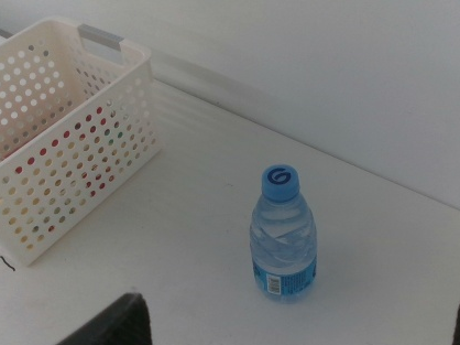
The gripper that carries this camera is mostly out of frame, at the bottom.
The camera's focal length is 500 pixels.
how much further forward from fingertips to the bottle located at x=283, y=229 Close to 29.5 cm.
